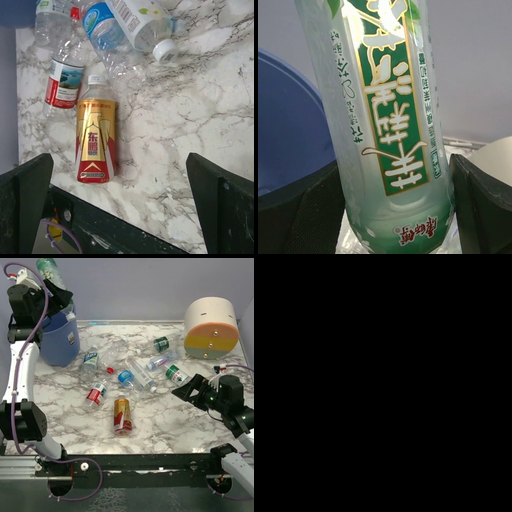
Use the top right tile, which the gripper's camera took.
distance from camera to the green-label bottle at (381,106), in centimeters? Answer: 9 centimeters
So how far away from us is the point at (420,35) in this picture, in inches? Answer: 4 inches
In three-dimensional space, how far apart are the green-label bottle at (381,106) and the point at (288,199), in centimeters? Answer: 5 centimeters
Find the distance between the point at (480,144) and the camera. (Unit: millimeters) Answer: 898 millimeters
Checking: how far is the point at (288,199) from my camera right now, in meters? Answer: 0.08 meters
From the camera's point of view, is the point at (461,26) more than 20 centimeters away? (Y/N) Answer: Y
